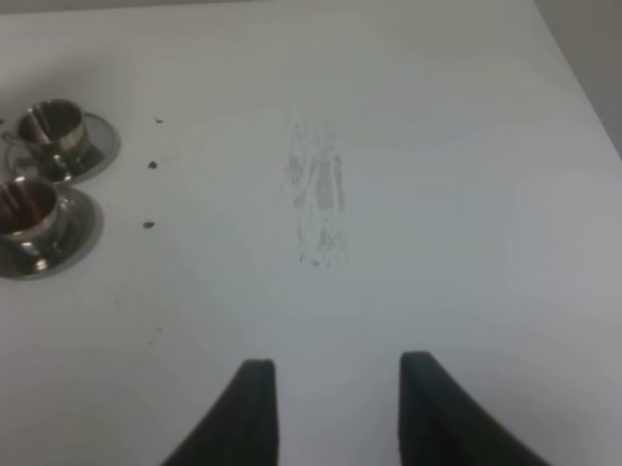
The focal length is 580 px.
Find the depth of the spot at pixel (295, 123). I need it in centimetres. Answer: approx. 55.2 centimetres
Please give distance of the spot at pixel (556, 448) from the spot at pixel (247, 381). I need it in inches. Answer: approx. 12.5 inches
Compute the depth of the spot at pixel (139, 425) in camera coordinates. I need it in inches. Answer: approx. 14.6 inches
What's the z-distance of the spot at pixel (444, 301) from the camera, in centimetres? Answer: approx. 42.6 centimetres
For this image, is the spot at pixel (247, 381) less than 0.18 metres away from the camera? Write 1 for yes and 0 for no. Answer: 1
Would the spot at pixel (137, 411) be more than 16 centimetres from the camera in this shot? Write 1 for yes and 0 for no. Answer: 1
